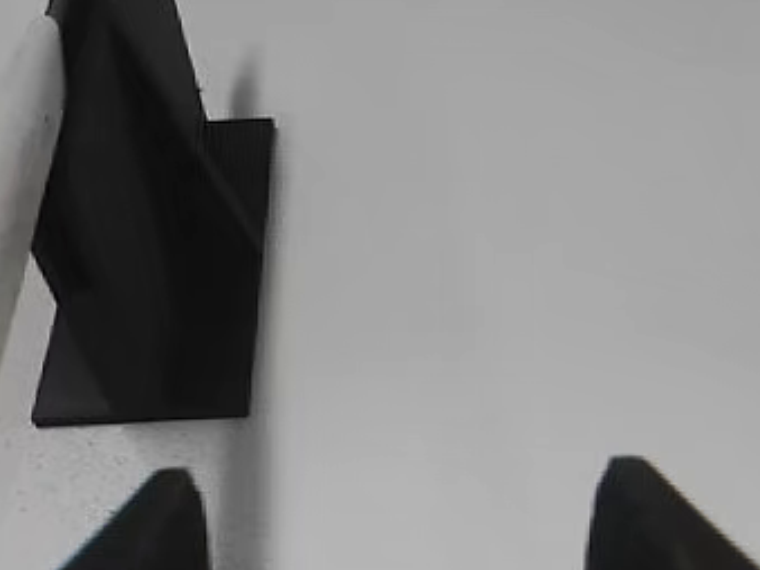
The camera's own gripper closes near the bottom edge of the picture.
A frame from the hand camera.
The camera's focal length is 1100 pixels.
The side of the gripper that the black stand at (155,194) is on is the left.
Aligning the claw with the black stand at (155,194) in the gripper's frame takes 3.2 inches to the left and 1.9 inches down.
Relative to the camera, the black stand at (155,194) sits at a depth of 15.3 inches.
